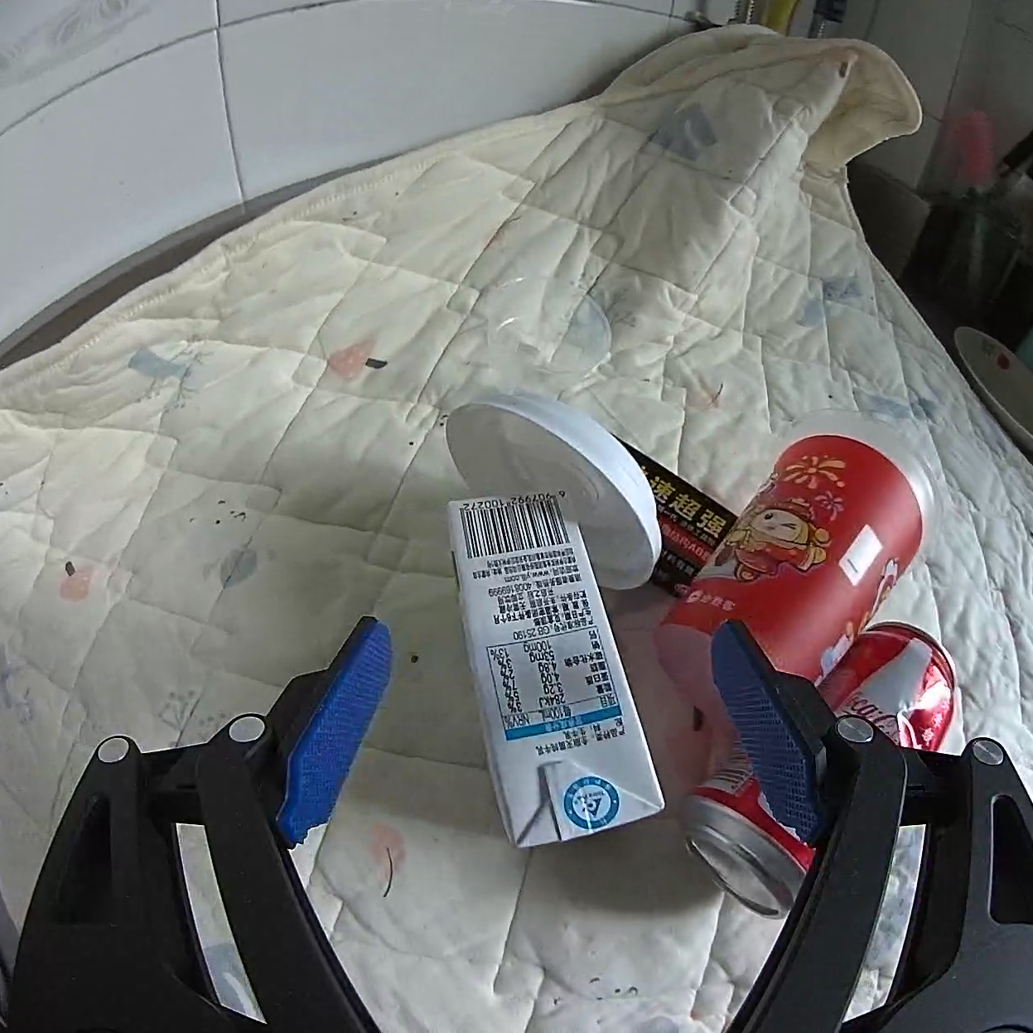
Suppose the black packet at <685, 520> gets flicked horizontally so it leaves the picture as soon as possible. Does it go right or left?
right

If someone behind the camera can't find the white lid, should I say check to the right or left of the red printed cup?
left

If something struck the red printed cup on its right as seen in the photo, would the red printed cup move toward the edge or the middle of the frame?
the middle

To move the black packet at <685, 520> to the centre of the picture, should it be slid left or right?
left

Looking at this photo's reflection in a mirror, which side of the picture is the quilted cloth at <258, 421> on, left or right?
right

